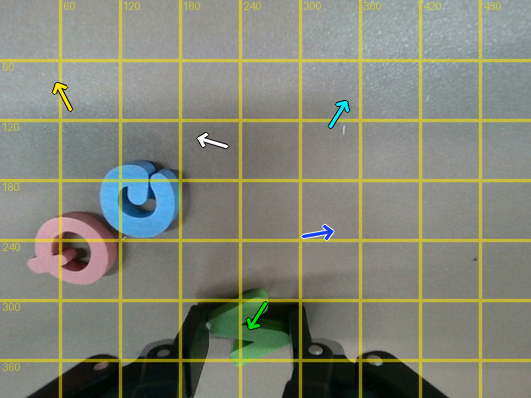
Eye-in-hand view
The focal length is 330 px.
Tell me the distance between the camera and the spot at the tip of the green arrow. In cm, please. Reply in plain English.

Approximately 14.8 cm.

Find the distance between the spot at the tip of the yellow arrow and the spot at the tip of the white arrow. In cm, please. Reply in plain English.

Best guess: 6.0 cm.

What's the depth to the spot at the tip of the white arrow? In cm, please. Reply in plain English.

Approximately 13.4 cm.

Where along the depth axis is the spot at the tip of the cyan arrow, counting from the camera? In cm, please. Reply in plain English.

Depth: 12.6 cm.

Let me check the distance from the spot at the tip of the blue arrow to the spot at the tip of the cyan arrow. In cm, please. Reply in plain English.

It comes to 5.3 cm.

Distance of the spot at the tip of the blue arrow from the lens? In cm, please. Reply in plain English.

It's 14.2 cm away.

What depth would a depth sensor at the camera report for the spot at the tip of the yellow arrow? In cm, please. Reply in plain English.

13.1 cm or so.

